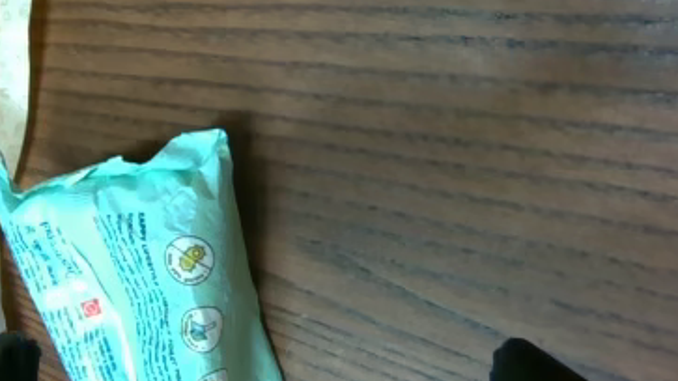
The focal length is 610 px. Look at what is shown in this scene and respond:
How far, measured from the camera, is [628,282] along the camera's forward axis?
0.149 metres

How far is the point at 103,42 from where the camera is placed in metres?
0.173

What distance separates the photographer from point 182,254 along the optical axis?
0.151m

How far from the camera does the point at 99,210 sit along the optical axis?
15.5 cm

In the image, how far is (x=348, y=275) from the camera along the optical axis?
0.171 meters

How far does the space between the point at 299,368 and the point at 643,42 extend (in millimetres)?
126

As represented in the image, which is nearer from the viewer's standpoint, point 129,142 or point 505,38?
point 505,38

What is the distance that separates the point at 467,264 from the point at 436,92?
4.5 cm

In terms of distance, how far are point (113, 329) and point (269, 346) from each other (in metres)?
0.047

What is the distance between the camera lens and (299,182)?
167mm

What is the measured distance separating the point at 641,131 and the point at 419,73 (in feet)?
0.165

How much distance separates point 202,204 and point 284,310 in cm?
4.8

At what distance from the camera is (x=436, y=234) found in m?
0.160

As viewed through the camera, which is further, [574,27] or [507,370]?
[574,27]

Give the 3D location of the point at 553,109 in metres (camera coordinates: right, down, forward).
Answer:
(0.049, -0.019, 0.142)

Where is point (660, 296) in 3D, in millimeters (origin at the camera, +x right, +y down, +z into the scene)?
(73, 24, 148)

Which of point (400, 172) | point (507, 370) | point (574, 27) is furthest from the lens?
point (400, 172)

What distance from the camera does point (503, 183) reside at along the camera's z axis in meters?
0.151

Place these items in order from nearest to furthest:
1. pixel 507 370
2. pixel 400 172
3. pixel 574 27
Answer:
pixel 507 370 < pixel 574 27 < pixel 400 172

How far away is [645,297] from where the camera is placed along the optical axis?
0.149 metres

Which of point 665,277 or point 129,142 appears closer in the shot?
point 665,277

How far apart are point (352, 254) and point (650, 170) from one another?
0.075 metres

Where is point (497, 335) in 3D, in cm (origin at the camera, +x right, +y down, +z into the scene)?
(4.0, 3.7, 16.3)
